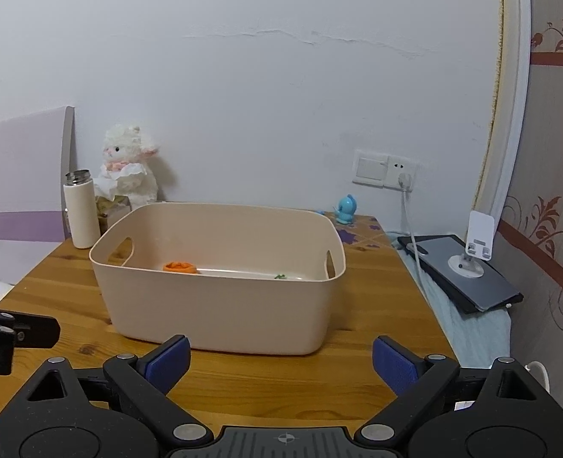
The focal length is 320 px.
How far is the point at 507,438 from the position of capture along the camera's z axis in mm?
41

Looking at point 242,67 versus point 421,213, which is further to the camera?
point 421,213

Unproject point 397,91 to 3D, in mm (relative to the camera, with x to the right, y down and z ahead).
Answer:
(290, -359, 723)

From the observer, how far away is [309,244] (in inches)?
19.38

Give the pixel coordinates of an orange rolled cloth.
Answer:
[179,267]

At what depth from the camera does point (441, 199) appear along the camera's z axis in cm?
83.9

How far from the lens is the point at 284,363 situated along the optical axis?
0.35 meters

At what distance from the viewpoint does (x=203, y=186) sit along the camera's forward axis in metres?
0.83

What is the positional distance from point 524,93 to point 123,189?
1.08 metres

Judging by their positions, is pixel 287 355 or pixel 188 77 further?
pixel 188 77

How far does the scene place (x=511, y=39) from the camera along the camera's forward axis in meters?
0.61

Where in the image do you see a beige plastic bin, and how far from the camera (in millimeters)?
(220, 308), 314 millimeters

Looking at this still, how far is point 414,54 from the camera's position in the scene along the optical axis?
67.9 cm

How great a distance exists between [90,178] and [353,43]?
66.4 cm

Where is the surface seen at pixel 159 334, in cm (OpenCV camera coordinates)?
(-14.4, 12.0, 33.8)

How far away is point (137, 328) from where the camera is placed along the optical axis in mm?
338

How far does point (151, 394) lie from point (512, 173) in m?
0.98

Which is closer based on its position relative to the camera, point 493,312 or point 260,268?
point 260,268

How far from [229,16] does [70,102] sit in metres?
0.50
